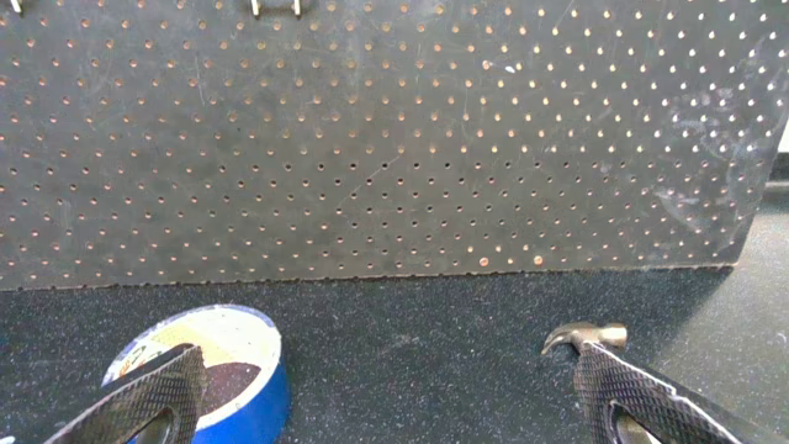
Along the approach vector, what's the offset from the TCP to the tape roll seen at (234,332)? 126mm
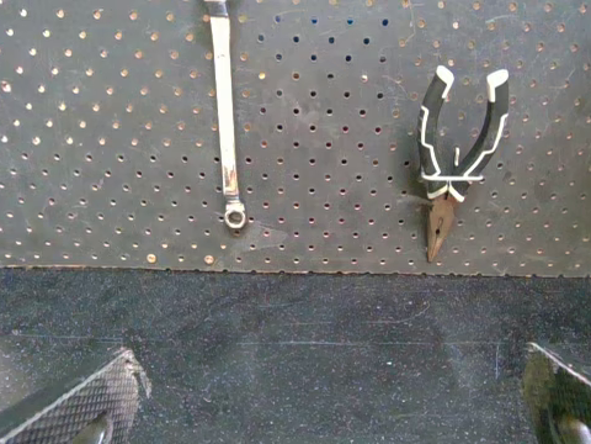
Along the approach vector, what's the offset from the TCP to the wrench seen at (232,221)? 240mm
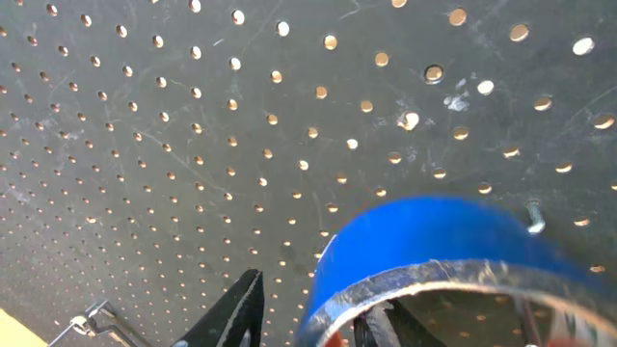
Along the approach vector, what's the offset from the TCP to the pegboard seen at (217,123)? 84mm
